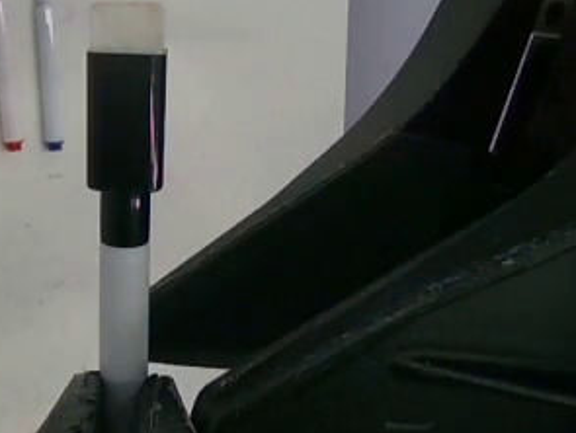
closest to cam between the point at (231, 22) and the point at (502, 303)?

The point at (502, 303) is nearer the lens.

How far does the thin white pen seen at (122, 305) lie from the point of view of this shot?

Looks like 12.5 centimeters.

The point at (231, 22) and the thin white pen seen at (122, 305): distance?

About 44.4 centimeters.

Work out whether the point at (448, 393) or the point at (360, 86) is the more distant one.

I'd go with the point at (360, 86).

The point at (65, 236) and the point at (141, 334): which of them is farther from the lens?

Farther: the point at (65, 236)

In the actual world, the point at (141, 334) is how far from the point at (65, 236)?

Roughly 29.1 centimeters in a straight line.

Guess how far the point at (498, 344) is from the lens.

Maybe 13.5 centimeters.

